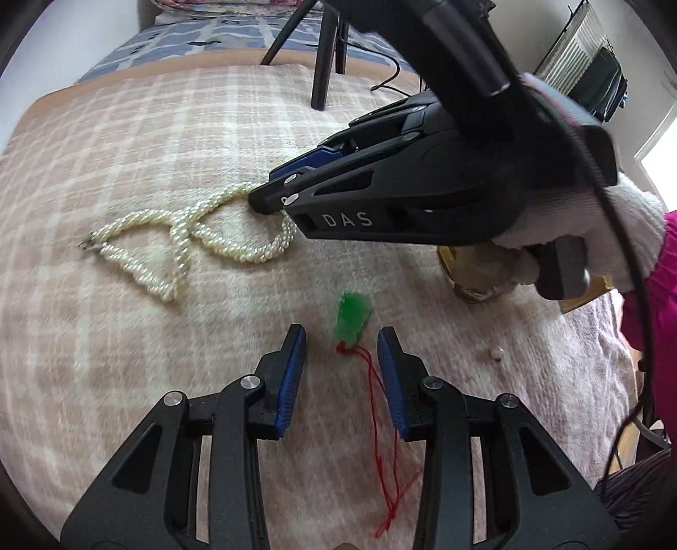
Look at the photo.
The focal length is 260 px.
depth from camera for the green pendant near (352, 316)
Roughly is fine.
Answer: 134 millimeters
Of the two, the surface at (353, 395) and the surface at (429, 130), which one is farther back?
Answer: the surface at (353, 395)
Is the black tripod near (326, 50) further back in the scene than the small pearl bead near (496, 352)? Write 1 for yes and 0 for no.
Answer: 1
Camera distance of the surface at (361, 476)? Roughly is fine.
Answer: 97 millimeters
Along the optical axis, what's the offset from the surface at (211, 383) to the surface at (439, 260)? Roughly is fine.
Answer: 72 millimeters
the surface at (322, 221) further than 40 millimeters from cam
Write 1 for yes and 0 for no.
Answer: 1
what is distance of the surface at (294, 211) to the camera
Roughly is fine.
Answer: 97 millimeters
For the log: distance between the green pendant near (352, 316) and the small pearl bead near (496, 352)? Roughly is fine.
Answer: 106 millimeters
